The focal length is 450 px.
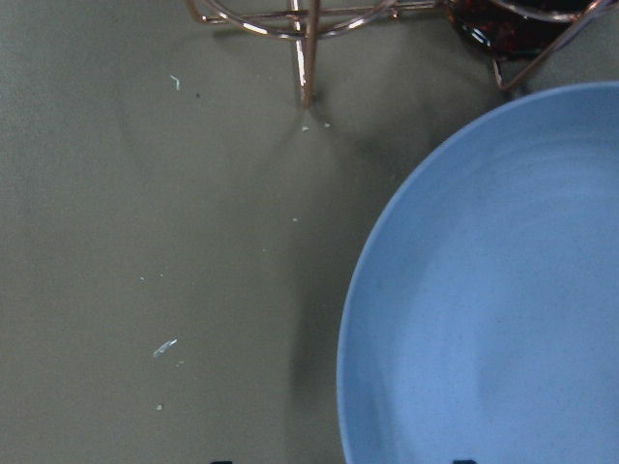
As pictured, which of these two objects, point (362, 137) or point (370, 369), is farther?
point (362, 137)

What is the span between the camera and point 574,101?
0.603 ft

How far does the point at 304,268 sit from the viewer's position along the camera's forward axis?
19.4 centimetres

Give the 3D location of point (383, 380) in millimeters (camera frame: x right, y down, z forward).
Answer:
(29, 59, 181)

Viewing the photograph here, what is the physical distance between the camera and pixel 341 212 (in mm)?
198

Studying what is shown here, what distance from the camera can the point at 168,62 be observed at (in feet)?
0.669

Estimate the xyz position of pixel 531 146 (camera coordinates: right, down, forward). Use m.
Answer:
(0.095, -0.038, 0.194)

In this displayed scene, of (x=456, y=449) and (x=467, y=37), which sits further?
(x=467, y=37)

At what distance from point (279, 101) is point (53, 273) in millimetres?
122

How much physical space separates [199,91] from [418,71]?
0.328 feet

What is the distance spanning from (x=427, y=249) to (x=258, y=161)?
0.269ft

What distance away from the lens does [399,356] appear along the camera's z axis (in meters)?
0.185

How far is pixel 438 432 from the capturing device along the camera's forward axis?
0.605 ft

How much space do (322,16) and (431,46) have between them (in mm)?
53

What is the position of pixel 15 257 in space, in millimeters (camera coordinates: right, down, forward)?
(-125, 10, 191)

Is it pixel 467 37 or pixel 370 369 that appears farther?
pixel 467 37

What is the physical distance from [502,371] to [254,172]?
13.6 centimetres

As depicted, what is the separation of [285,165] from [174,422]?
11.8 cm

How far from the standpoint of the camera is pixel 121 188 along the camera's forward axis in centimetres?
19.6

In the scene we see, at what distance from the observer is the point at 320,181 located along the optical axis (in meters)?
0.199

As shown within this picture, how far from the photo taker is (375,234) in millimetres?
169
